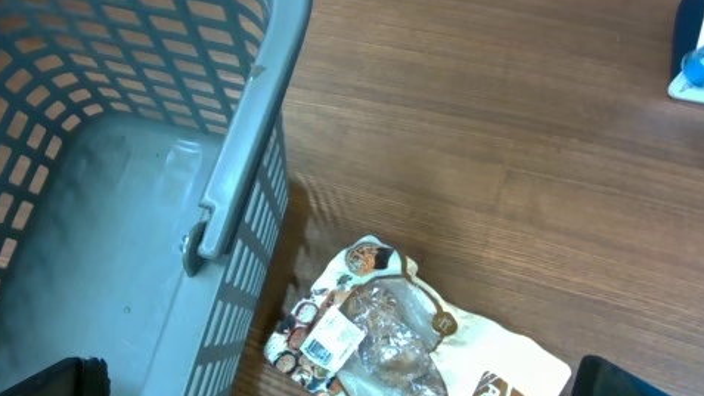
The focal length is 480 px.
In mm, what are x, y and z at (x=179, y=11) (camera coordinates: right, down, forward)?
(-109, -118, 301)

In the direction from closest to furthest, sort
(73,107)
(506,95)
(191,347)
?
1. (191,347)
2. (73,107)
3. (506,95)

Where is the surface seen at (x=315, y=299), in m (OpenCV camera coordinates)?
(-0.033, 0.091, 0.428)

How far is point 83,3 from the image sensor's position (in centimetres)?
32.2

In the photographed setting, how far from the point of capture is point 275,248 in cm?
45.7

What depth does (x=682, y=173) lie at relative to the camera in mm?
478

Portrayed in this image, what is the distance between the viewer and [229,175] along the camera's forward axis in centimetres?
18.6

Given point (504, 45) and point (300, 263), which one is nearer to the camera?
point (300, 263)

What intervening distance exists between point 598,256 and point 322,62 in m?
0.341

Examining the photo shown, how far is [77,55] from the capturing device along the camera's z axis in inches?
15.29

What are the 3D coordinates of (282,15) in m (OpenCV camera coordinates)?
(-0.030, -0.078, 0.206)

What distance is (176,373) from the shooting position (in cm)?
16.7

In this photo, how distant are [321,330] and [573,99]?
0.348m

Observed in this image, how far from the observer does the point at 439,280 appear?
45.2cm

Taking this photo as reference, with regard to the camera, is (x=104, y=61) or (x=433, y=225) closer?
(x=104, y=61)

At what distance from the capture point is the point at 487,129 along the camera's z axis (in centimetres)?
49.8

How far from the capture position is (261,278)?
39.3 cm

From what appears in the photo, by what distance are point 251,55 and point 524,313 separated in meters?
0.325

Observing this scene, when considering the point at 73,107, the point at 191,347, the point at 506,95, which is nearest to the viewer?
the point at 191,347

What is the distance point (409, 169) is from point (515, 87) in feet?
0.477

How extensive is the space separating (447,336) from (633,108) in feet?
1.004

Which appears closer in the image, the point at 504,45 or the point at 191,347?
the point at 191,347
